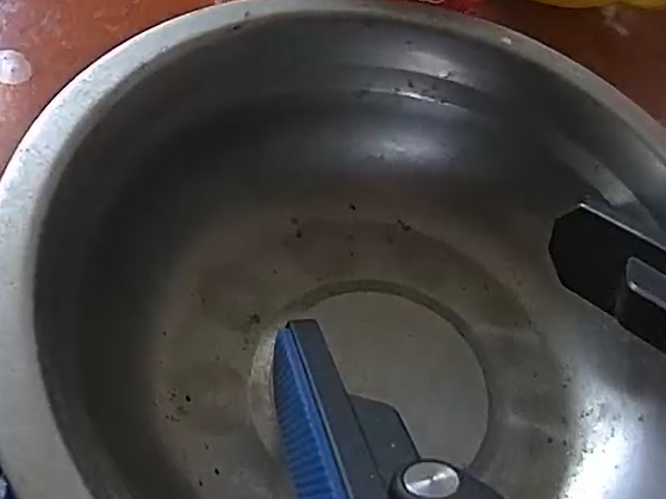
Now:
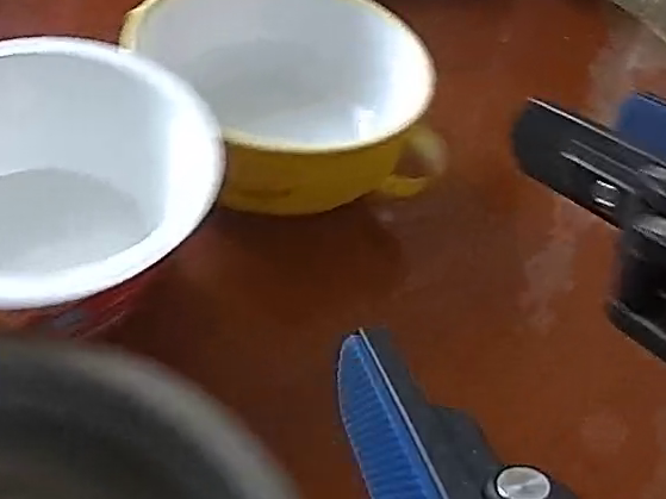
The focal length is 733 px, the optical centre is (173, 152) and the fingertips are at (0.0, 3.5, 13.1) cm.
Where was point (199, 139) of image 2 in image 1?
out of view
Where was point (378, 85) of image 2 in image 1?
out of view
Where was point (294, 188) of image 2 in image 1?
out of view
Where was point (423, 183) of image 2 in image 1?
[660, 0]
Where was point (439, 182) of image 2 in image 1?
out of view
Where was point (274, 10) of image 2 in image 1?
out of view
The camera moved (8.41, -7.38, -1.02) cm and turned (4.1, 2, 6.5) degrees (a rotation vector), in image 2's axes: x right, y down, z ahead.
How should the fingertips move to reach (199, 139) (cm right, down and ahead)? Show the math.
Match in image 1: out of view, so can't triangulate
Depth ≈ 21.3 cm
Right of the camera = (x - centre x) · depth / focal length = (199 - 173) · 21.3 / 733 = 0.8 cm
Down from the camera = (y - centre y) · depth / focal length = (139 - 152) · 21.3 / 733 = -0.4 cm
Offset = (right, down, depth) - fingertips = (0.8, -0.4, 21.3) - (0.0, 3.5, 13.1) = (0.8, -3.9, 8.2) cm
Would the fingertips close on that exact spot? no
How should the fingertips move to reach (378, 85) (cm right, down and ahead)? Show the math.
Match in image 1: out of view, so can't triangulate
Depth ≈ 27.9 cm
Right of the camera ≈ 8.0 cm
Down from the camera ≈ -2.7 cm
Offset = (right, down, depth) - fingertips = (8.0, -2.7, 27.9) - (0.0, 3.5, 13.1) = (8.0, -6.2, 14.8) cm
Would the fingertips close on that exact spot? no
